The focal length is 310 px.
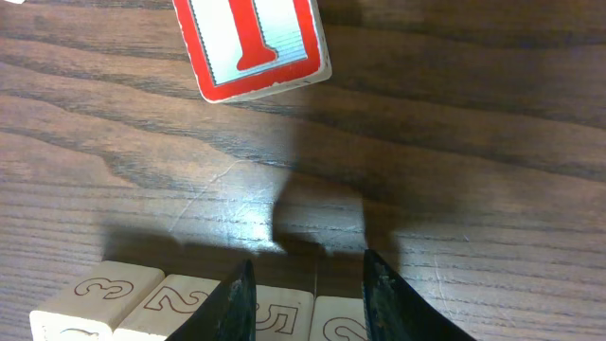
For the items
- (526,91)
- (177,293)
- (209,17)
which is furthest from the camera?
(177,293)

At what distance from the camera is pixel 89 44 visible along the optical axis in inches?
4.14

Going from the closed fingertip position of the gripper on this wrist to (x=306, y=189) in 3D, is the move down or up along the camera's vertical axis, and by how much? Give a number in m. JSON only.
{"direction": "up", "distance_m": 0.028}

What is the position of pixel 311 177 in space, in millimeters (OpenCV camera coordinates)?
(4, 3, 104)

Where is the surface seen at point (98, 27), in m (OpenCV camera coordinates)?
(-0.068, -0.048, 0.103)

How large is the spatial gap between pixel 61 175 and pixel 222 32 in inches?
3.89

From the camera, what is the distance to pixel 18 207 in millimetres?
127

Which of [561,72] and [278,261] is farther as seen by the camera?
[278,261]

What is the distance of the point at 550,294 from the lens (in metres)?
0.100

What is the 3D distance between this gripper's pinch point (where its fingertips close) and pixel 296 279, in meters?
0.020

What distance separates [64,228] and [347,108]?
12.4 centimetres

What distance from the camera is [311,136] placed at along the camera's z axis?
0.101m

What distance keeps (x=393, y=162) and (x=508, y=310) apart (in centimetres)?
6.5

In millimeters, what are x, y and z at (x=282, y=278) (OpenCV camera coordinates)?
(-7, 41, 115)

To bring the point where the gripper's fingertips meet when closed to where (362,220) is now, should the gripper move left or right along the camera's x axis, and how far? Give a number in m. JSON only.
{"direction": "right", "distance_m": 0.021}

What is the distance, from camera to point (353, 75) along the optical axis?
0.094 meters

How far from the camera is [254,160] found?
106 mm

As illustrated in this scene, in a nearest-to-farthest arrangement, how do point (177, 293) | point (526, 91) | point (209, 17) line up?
point (209, 17) < point (526, 91) < point (177, 293)

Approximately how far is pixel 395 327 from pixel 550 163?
0.232 feet

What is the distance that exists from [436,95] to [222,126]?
2.72 inches

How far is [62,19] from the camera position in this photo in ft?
0.343

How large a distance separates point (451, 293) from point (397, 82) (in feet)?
0.243

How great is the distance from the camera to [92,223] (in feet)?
0.404

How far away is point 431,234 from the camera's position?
0.334ft

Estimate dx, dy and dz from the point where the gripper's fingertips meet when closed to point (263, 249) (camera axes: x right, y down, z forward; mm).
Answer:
(-13, -5, 19)

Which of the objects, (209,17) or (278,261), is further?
(278,261)

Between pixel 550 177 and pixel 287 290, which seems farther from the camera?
pixel 287 290
